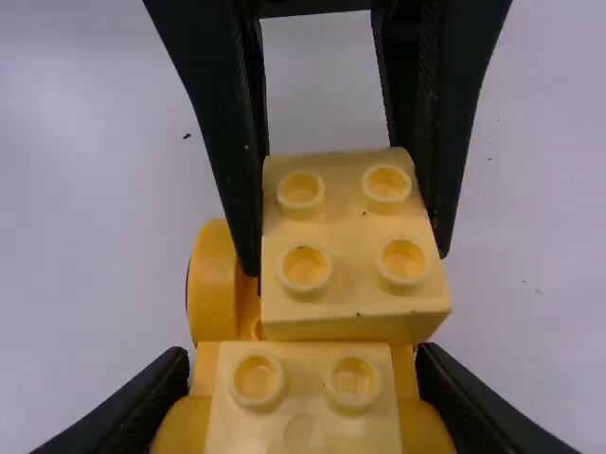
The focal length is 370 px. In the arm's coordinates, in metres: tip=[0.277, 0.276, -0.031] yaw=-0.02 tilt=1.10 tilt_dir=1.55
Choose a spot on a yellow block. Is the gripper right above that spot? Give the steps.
Yellow block: pixel (352, 271)
Where the gripper would land: (306, 367)
Offset right in the picture ≈ 0.008 m
Offset up in the picture ≈ 0.004 m
Picture right, in the arm's axes = (cos(yaw), sin(yaw)) = (cos(-0.02), sin(-0.02)) = (1.000, -0.020)
Picture up, in the arm's axes = (-sin(yaw), cos(yaw)) = (0.020, 1.000)
Move = offset right · picture right + offset up · picture up = 0.008 · (1.000, -0.020) + 0.004 · (0.020, 1.000) = (0.008, 0.004) m
New position = tip + move = (0.277, 0.276) + (0.008, 0.004) = (0.285, 0.280) m
Distance to move = √(0.008² + 0.004²) = 0.009 m
Lined up (within 0.02 m)? 0.009 < 0.02, so yes
